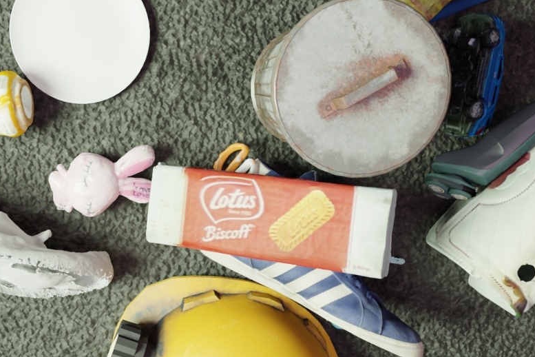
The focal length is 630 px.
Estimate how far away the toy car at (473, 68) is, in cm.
62.2
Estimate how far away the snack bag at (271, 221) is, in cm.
56.8
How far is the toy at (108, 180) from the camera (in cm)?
62.7
